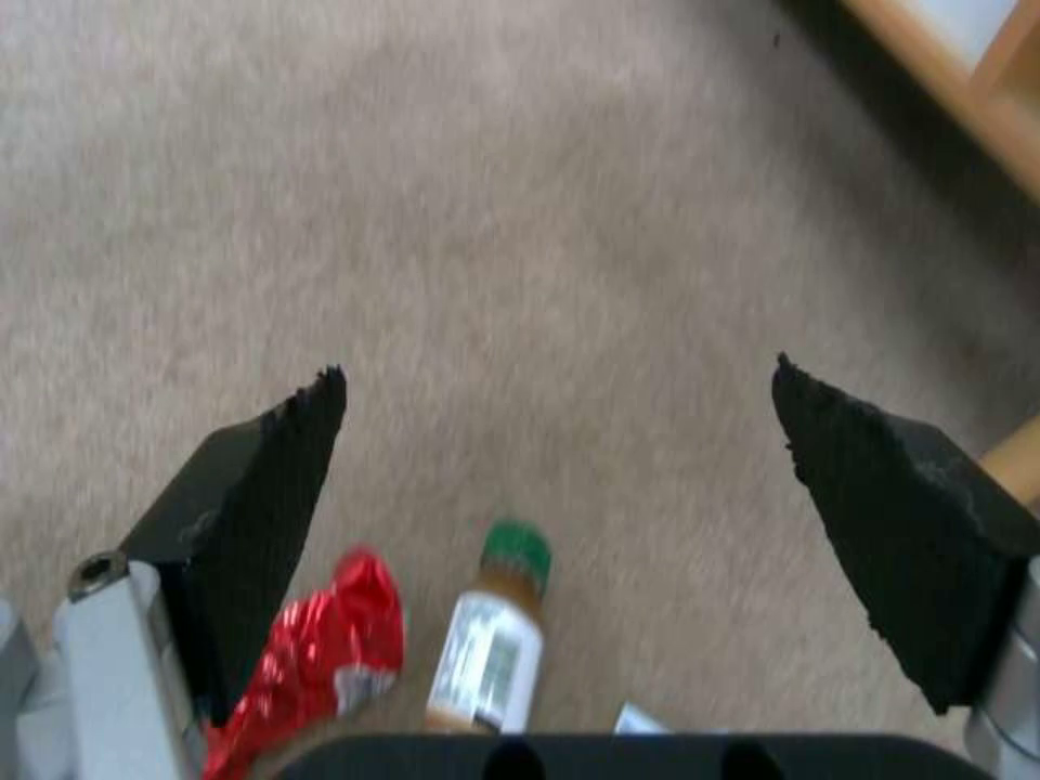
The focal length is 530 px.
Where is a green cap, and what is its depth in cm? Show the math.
Pixel: (515, 543)
Endpoints: (489, 534), (549, 568)
Size in the image = √((549 − 489)² + (568 − 534)²) = 69 px
Actual size ≈ 3.7 cm
Distance from the camera = focal length × actual size ÷ size in the image = 530 × 3.7 ÷ 69 = 28.4 cm
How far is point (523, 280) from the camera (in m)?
0.44
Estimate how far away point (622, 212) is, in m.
0.48
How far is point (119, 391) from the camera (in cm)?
36.1
